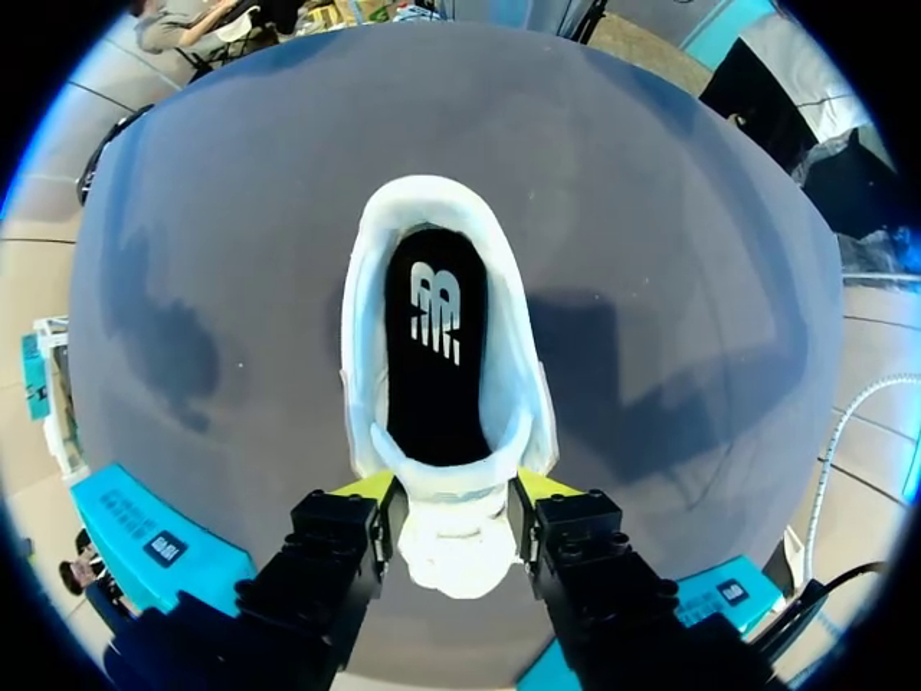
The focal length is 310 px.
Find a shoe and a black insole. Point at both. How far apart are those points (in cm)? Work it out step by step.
Shoe: at (449, 409), depth ≈ 17.9 cm
Black insole: at (436, 272), depth ≈ 16.8 cm
Gap in the image plane ≈ 7.9 cm
Depth gap = 17.9 - 16.8 = 1.1 cm
Straight-line distance = √(gap in the image plane² + depth gap²) = √(7.9² + 1.1²) = 8.0 cm
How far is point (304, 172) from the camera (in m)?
0.203
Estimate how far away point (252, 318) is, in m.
0.217
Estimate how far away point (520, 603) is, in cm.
24.9
